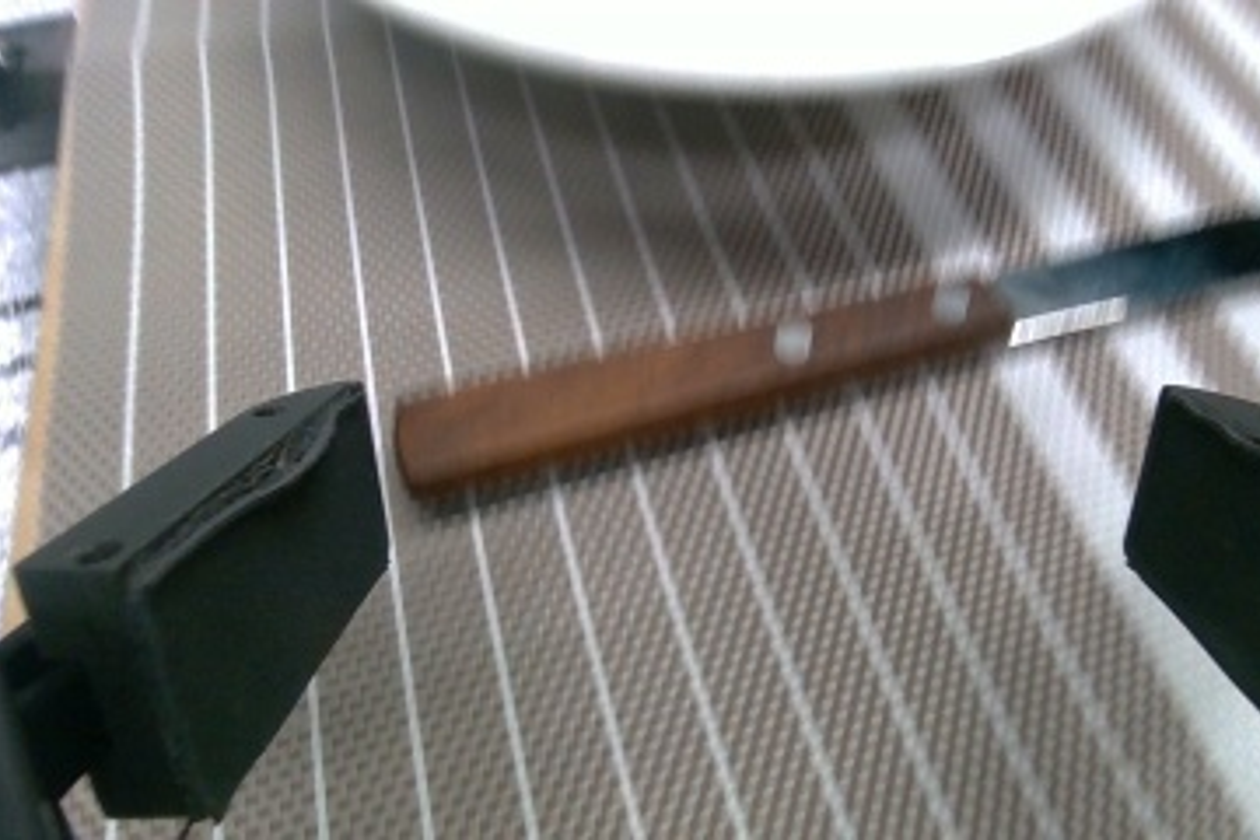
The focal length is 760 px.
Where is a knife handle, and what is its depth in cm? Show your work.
Location: (519, 425)
Opposite edges: (400, 456), (999, 299)
Size in the image = sqrt((999 - 400)**2 + (456 - 299)**2) = 619 px
Actual size ~ 10.3 cm
Distance from the camera = focal length * actual size / size in the image = 760 * 10.3 / 619 = 12.6 cm
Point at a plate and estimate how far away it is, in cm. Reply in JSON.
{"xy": [687, 43], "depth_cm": 11.8}
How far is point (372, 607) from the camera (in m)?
0.109
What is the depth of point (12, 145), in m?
0.153
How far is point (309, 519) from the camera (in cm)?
7.5
